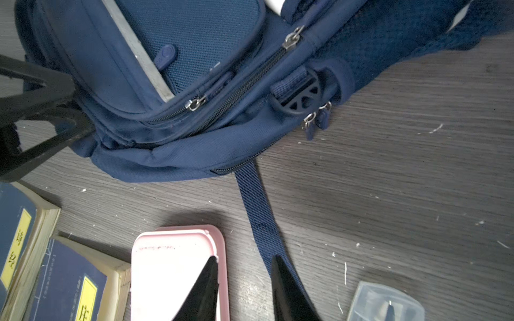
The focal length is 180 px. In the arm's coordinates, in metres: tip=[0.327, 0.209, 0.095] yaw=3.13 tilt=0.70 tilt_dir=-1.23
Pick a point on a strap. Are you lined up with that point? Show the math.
Strap: at (265, 229)
Where the gripper would land if lowered straight down: (274, 235)
Error right in the image: about -0.009 m
Error up in the image: about 0.004 m
Image right, in the arm's axes = (cos(yaw), sin(yaw)) = (cos(3.13), sin(3.13)) = (-1.000, 0.012)
Image up, in the arm's axes = (-sin(yaw), cos(yaw)) = (-0.012, -1.000)
Move = error right * image right + error up * image up = -0.009 * (-1.000, 0.012) + 0.004 * (-0.012, -1.000) = (0.009, -0.004) m
Target = tip + move = (0.327, 0.209) + (0.009, -0.004) = (0.336, 0.205) m
Length of the move = sqrt(0.009^2 + (-0.004)^2) = 0.010 m
Lined up (within 0.02 m)? 0.010 < 0.02, so yes
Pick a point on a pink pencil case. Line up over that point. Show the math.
Pink pencil case: at (172, 252)
Where the gripper would land if lowered straight down: (274, 235)
Error right in the image: about -0.087 m
Error up in the image: about -0.014 m
Image right, in the arm's axes = (cos(yaw), sin(yaw)) = (cos(3.13), sin(3.13)) = (-1.000, 0.012)
Image up, in the arm's axes = (-sin(yaw), cos(yaw)) = (-0.012, -1.000)
Move = error right * image right + error up * image up = -0.087 * (-1.000, 0.012) + (-0.014) * (-0.012, -1.000) = (0.087, 0.013) m
Target = tip + move = (0.327, 0.209) + (0.087, 0.013) = (0.414, 0.222) m
Length of the move = sqrt(0.087^2 + 0.013^2) = 0.088 m
Already lined up (within 0.02 m)? 0.088 >= 0.02, so no
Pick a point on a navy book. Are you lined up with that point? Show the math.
Navy book: at (70, 286)
Where the gripper would land if lowered straight down: (274, 235)
Error right in the image: about -0.231 m
Error up in the image: about -0.064 m
Image right, in the arm's axes = (cos(yaw), sin(yaw)) = (cos(3.13), sin(3.13)) = (-1.000, 0.012)
Image up, in the arm's axes = (-sin(yaw), cos(yaw)) = (-0.012, -1.000)
Move = error right * image right + error up * image up = -0.231 * (-1.000, 0.012) + (-0.064) * (-0.012, -1.000) = (0.232, 0.061) m
Target = tip + move = (0.327, 0.209) + (0.232, 0.061) = (0.559, 0.270) m
Length of the move = sqrt(0.232^2 + 0.061^2) = 0.240 m
Lined up (within 0.02 m)? 0.240 >= 0.02, so no
